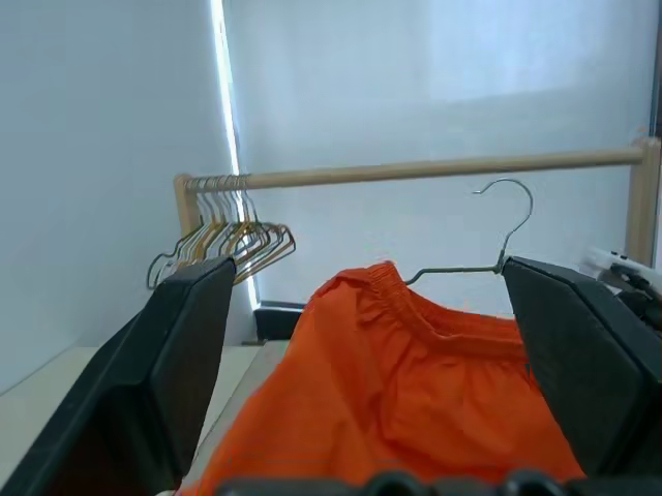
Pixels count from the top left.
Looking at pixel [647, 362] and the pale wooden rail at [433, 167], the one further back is the pale wooden rail at [433, 167].
